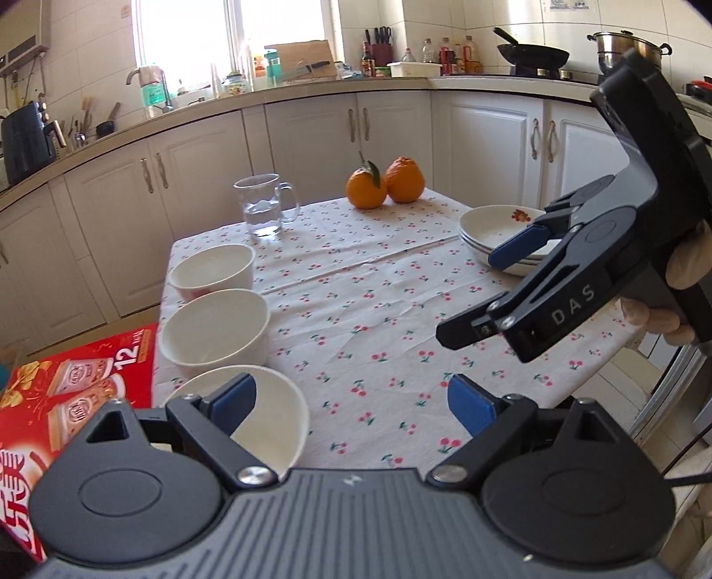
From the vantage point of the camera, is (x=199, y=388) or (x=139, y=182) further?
(x=139, y=182)

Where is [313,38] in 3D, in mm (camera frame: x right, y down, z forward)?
(-218, -1471, 1439)

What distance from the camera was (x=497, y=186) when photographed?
1.17 meters

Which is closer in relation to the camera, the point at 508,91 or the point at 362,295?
the point at 362,295

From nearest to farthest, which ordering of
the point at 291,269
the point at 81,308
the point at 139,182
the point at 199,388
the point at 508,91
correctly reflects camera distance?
1. the point at 199,388
2. the point at 291,269
3. the point at 508,91
4. the point at 139,182
5. the point at 81,308

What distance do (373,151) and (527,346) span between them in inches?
54.91

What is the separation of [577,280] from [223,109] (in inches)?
48.61

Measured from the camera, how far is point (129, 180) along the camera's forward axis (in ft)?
3.22

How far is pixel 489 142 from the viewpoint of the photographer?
1.11 m

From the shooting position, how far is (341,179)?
1.36m

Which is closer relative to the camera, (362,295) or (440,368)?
(440,368)

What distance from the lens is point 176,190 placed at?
1.09m

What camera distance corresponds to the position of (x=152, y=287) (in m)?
1.23

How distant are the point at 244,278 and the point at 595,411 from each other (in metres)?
0.35

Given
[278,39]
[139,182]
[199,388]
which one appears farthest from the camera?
[278,39]

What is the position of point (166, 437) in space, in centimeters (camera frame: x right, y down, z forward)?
(-5.7, 4.3, 8.4)

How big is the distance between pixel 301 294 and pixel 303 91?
1030mm

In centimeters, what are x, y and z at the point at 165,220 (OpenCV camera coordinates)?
(-73.0, -30.8, 112.5)

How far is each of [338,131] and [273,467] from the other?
1306mm

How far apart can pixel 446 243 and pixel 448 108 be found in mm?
1098

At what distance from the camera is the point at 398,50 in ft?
4.65

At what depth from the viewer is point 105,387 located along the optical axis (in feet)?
1.05

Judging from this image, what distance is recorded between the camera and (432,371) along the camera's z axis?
0.920 feet
